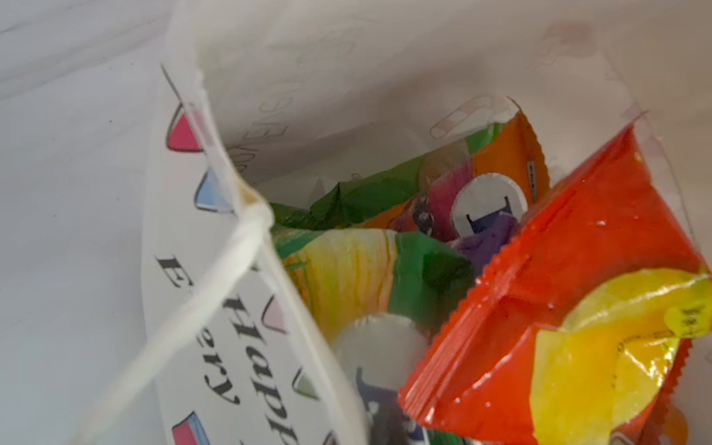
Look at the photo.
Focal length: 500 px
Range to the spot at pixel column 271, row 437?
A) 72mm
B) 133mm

B)

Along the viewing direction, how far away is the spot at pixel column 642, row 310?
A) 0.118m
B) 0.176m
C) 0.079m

A)

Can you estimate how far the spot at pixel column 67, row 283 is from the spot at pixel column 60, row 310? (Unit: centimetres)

1.5cm

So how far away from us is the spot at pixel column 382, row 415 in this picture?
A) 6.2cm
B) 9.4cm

B)

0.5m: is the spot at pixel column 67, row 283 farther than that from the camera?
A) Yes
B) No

B)

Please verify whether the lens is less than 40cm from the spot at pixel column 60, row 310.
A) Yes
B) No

A)

